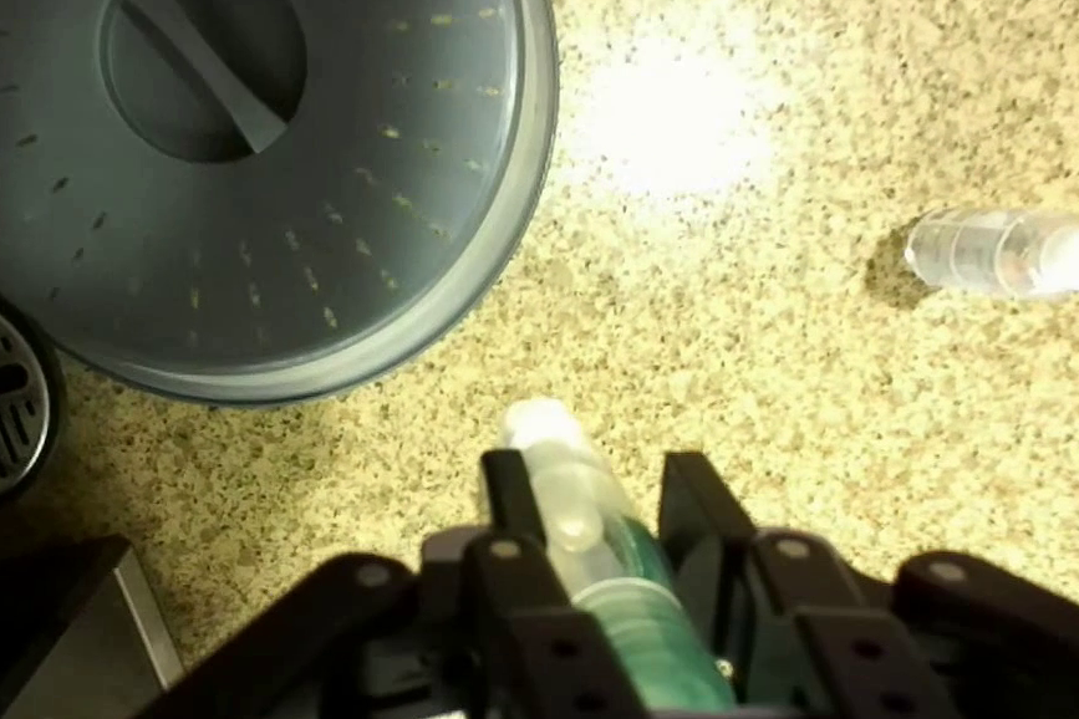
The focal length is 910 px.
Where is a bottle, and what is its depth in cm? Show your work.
Pixel: (1026, 254)
Edges: (1021, 297), (1025, 210)
Span in pixels = √((1025 - 1021)² + (297 - 210)²) = 87 px
Physical span ≈ 3.3 cm
Depth = focal length × physical span / span in pixels = 910 × 3.3 / 87 = 34.5 cm
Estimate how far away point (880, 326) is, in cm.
42.0
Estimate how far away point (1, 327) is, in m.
0.334
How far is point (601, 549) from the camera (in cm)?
15.6
